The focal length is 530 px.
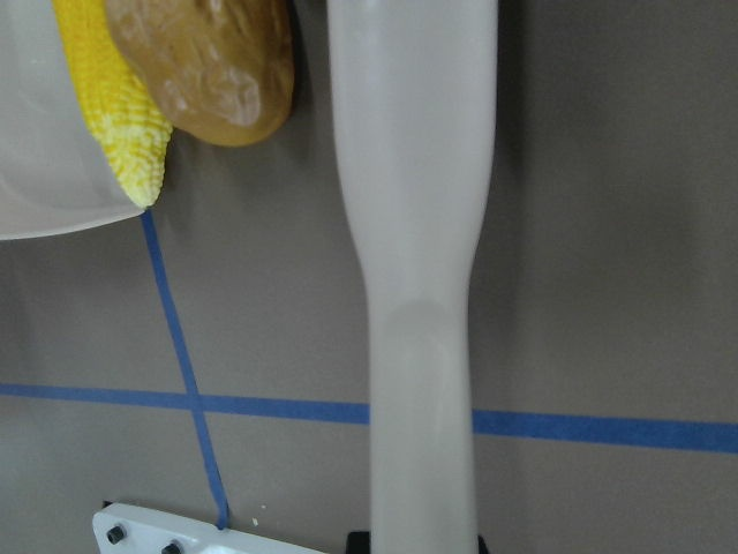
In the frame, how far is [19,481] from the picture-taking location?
18.45 inches

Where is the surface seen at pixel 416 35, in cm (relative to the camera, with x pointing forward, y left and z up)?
(11.9, -1.0, 5.3)

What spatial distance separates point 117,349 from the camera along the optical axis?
33.4cm

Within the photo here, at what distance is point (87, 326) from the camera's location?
1.135 feet

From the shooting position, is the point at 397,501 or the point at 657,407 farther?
the point at 657,407

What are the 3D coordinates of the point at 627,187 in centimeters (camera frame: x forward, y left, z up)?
(16.2, -7.8, 2.7)

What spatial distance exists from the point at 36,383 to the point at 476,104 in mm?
415

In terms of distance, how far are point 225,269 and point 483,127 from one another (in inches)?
6.84

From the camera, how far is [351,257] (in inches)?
8.77

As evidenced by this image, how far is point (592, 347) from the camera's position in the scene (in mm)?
179

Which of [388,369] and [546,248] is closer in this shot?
[388,369]

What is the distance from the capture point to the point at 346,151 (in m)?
0.129

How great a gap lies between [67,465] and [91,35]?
0.337m

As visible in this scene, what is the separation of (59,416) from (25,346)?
0.058 m

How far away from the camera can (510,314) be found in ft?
0.629

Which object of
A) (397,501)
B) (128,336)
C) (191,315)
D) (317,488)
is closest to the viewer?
(397,501)

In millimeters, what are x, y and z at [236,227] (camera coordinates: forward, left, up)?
(254, 64, 23)

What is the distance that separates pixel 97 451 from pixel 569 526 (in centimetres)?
32.5

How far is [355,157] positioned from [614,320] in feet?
0.341

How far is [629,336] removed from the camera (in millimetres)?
172

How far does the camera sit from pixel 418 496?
0.384 feet

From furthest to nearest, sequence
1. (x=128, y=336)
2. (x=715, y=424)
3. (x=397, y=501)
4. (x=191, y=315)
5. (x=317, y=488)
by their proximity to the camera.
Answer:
(x=128, y=336)
(x=191, y=315)
(x=317, y=488)
(x=715, y=424)
(x=397, y=501)

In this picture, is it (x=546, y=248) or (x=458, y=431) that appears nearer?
(x=458, y=431)
